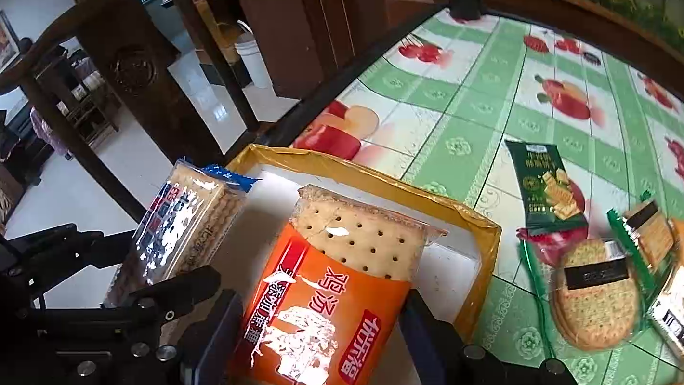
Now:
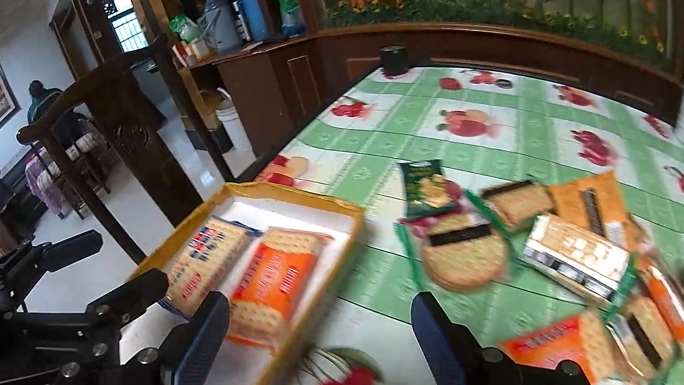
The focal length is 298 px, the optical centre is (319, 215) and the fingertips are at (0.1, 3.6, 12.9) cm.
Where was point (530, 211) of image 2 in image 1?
[662, 251]
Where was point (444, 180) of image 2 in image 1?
[567, 179]
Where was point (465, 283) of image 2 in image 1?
[598, 343]
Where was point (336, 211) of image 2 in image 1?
[458, 225]
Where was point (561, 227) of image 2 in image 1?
out of view
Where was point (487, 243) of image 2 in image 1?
[622, 288]
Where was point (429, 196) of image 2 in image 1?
[555, 201]
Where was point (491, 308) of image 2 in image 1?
[611, 371]
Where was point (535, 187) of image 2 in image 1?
[659, 213]
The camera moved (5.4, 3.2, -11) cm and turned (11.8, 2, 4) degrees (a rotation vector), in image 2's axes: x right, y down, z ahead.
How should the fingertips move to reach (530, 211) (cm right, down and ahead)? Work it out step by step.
Same point in image 1: (662, 251)
Lens distortion: too large to triangulate
Depth by eye ~ 20.5 cm
Right of the camera ~ 17.7 cm
Down from the camera ~ -0.4 cm
From the fingertips = (right, down, depth) - fingertips = (17.7, -0.4, 20.5) - (0.1, 3.6, 12.9) = (17.6, -4.0, 7.6) cm
Between the fingers? no
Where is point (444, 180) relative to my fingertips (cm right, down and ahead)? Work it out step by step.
Same point in image 1: (567, 179)
Lens distortion: too large to triangulate
Depth by eye ~ 28.7 cm
Right of the camera ~ 12.9 cm
Down from the camera ~ -3.7 cm
From the fingertips = (right, down, depth) - fingertips = (12.9, -3.7, 28.7) - (0.1, 3.6, 12.9) = (12.8, -7.3, 15.8) cm
Between the fingers? no
